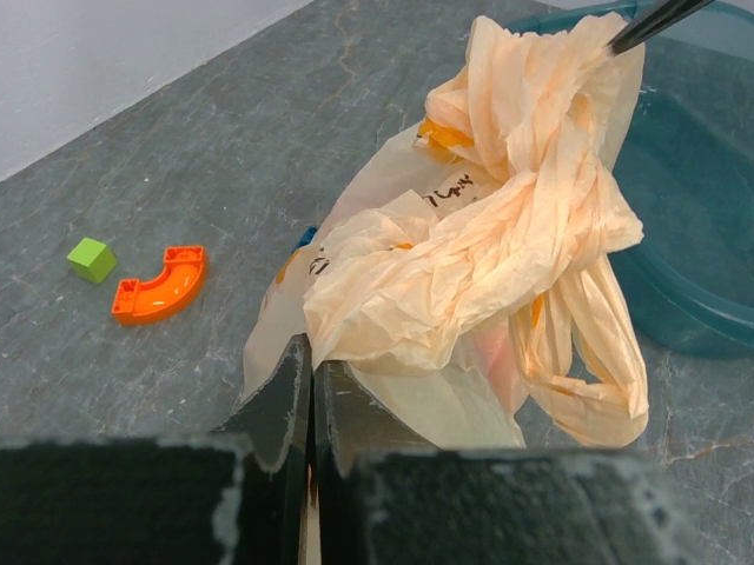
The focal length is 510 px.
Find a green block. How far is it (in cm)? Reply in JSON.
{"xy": [93, 259], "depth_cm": 41.4}
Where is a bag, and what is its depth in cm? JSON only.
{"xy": [450, 270], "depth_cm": 12.3}
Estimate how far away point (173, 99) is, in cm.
58.6
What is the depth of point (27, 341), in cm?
39.9
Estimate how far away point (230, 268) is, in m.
0.428
